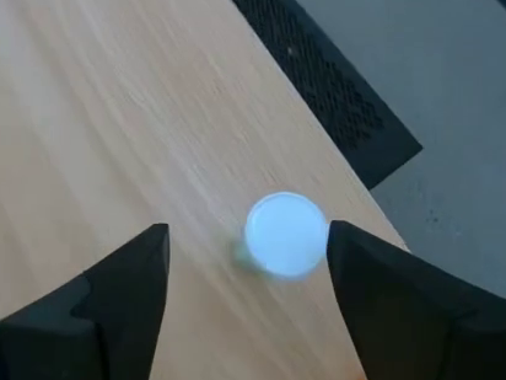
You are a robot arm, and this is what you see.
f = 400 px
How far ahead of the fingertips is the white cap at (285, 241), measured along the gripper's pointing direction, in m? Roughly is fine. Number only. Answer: 0.01
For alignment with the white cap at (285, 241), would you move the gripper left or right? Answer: right
